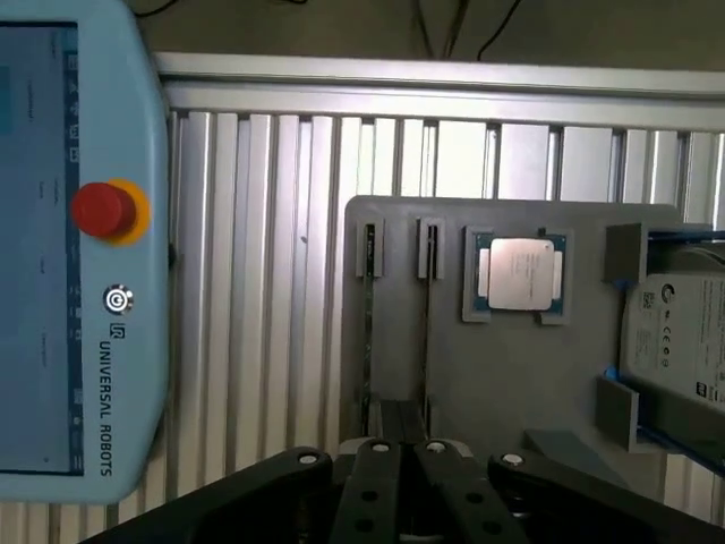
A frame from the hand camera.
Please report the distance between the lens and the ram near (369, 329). 27.8 cm
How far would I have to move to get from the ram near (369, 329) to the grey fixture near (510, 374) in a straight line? 9.2 cm
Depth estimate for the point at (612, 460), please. 27.9 cm
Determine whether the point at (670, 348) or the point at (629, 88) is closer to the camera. the point at (670, 348)
